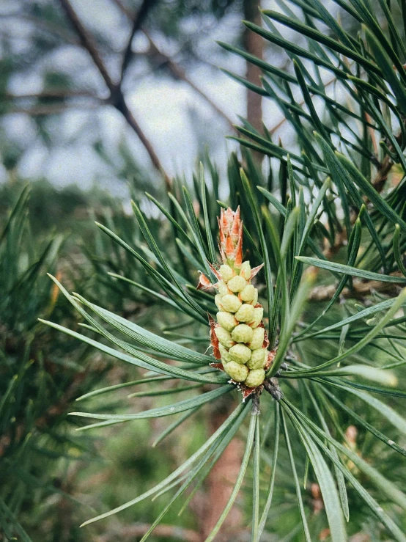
- How far away does the spot at pixel <170, 285> sit from the point where this was shot?
A: 6.9 cm
B: 3.8 cm
C: 2.0 cm
D: 12.7 cm
- D: 12.7 cm
- Guess how far the reddish brown cone tip at <231, 236> is from the lens.
A: 4.8 cm
B: 7.6 cm
C: 12.1 cm
D: 3.0 cm
- C: 12.1 cm
- Estimate the camera's range to the pine candle at <237, 310>.
A: 1.3 cm
B: 11.6 cm
C: 2.8 cm
D: 5.7 cm
- B: 11.6 cm
- Which one is more in the foreground, the green leaf at <139, 359> or the spot at pixel <237, 199>?
A: the green leaf at <139, 359>
B: the spot at pixel <237, 199>
- A: the green leaf at <139, 359>
- What's the depth to the spot at pixel <174, 350>?
A: 6.1 cm
B: 24.6 cm
C: 49.2 cm
D: 12.3 cm
- D: 12.3 cm
- Not the pixel distance, the real one: how far is the pine candle at <237, 310> from the green leaf at <139, 359>?
A: 7.7 cm
B: 4.7 cm
C: 1.7 cm
D: 2.9 cm
- D: 2.9 cm
- How much is the distance from the spot at pixel <237, 199> to the reddish brown cone tip at <231, 236>?
A: 2.7 cm
B: 4.7 cm
- B: 4.7 cm
- Could you estimate how far the spot at pixel <352, 295> is from the camera?
A: 26.7 cm
B: 43.9 cm
C: 16.2 cm
- C: 16.2 cm
